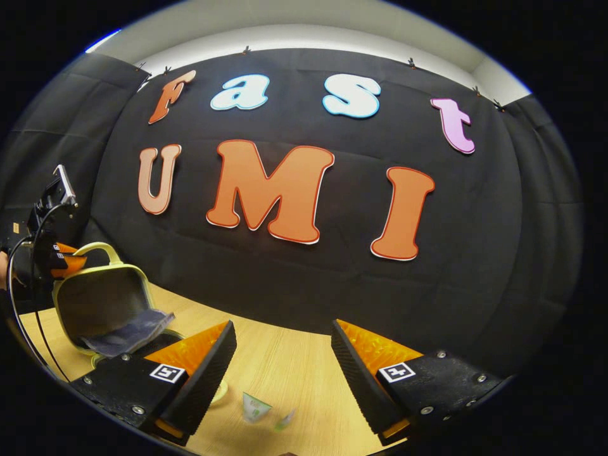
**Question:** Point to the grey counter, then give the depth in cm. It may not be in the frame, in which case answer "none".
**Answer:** none

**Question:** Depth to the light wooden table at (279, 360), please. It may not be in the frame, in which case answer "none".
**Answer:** around 44.8 cm

